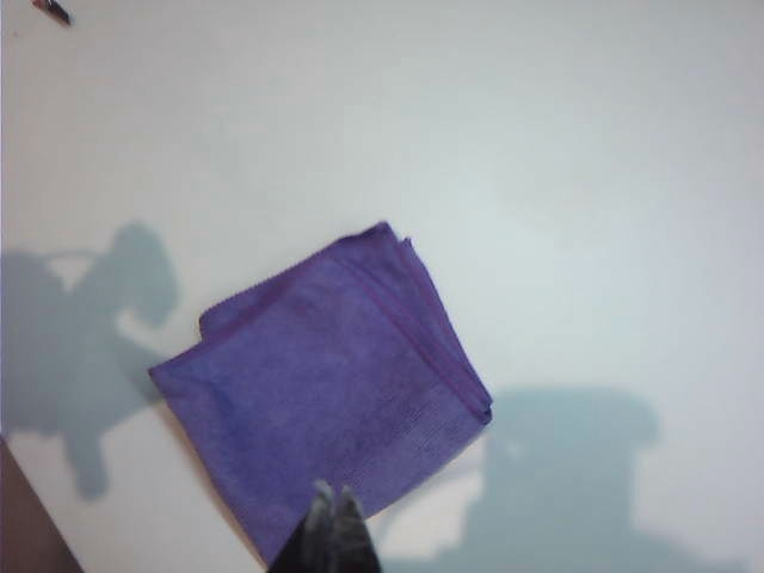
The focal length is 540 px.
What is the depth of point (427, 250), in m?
0.353
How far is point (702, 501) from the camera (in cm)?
28.5
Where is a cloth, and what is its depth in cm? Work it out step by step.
Position in the image: (330, 373)
Opposite edges: (202, 459), (450, 326)
Size in the image = sqrt((450 - 202)**2 + (459 - 326)**2) = 281 px
Actual size ~ 16.1 cm
Depth = focal length * actual size / size in the image = 540 * 16.1 / 281 = 30.9 cm
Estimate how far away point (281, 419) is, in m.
0.320
